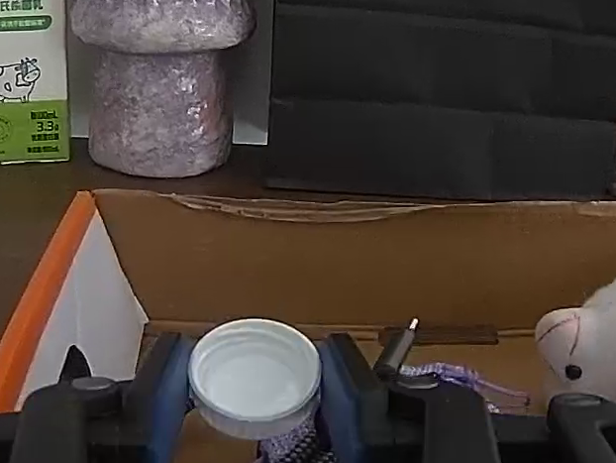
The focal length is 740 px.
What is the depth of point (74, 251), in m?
0.271
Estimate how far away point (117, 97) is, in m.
0.521
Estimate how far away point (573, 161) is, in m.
0.505
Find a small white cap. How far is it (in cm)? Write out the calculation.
Position in the image: (255, 372)
Edges: (254, 318), (254, 439)
Span in the image = 439 − 318 = 121 px
Physical span ≈ 2.3 cm
Depth = focal length × physical span ÷ span in the image = 740 × 2.3 ÷ 121 = 14.1 cm
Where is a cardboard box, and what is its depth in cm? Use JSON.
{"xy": [134, 265], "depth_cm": 32.5}
